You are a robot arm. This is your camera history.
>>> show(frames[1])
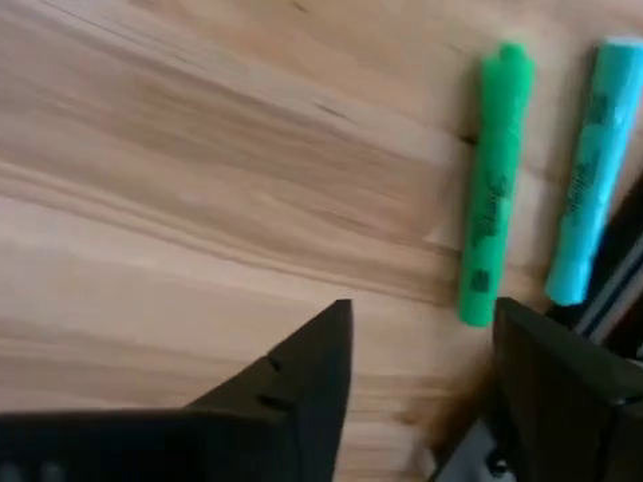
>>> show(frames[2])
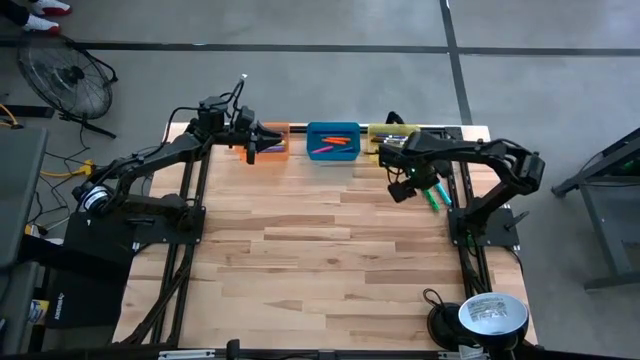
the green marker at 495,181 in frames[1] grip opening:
1.7 cm
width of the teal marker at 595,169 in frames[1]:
1.8 cm
